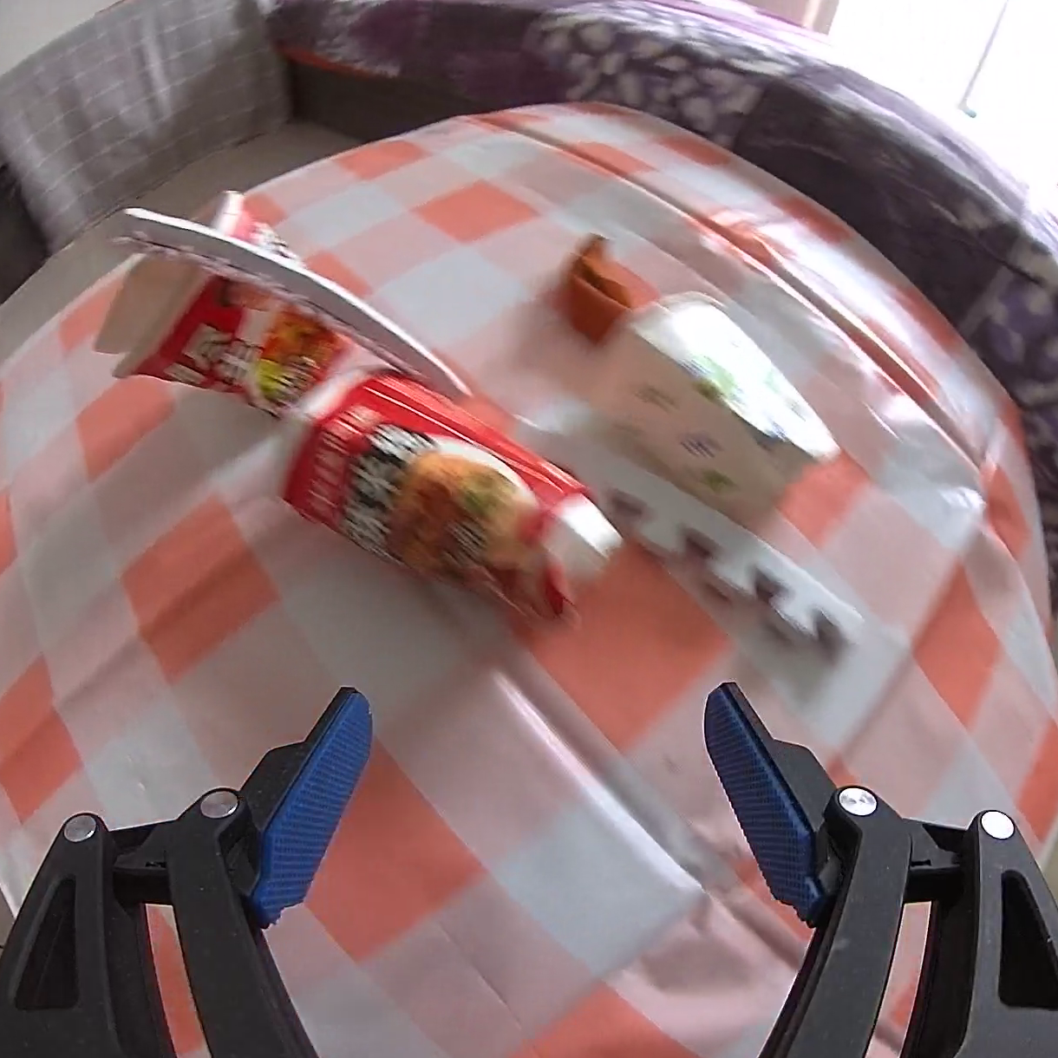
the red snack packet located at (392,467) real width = 47 mm
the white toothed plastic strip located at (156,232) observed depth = 98 mm
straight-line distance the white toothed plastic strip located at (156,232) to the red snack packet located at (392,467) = 102 mm
